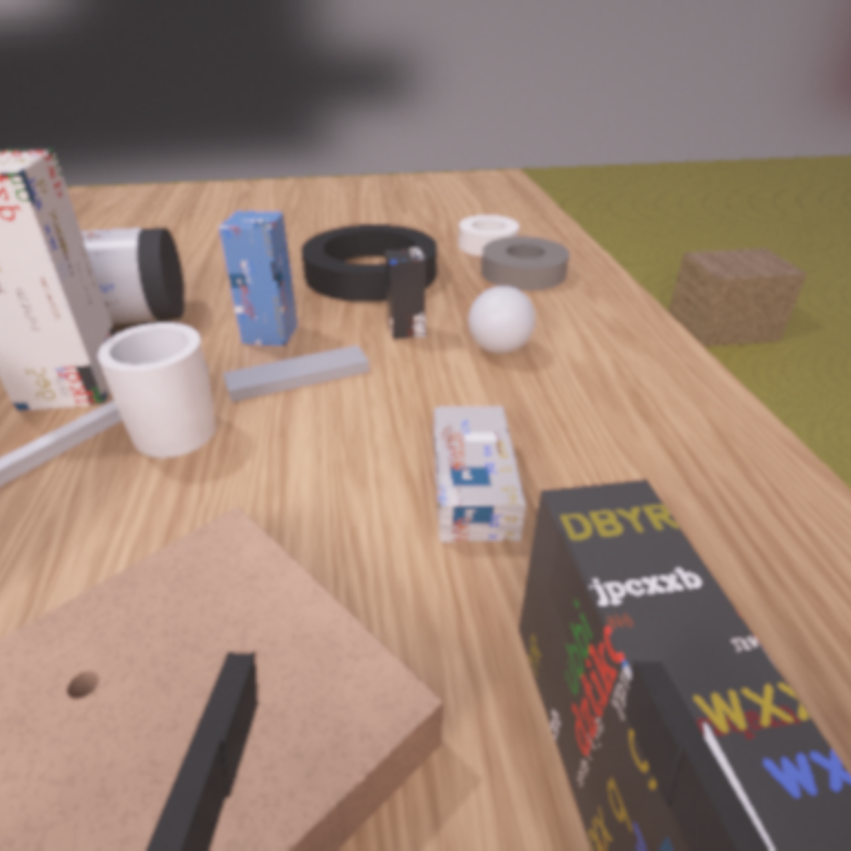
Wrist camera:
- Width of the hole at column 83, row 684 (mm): 9 millimeters
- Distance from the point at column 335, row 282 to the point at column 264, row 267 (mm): 91 millimeters
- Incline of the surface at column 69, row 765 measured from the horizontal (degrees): 0 degrees
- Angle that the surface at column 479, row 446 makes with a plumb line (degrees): 90 degrees
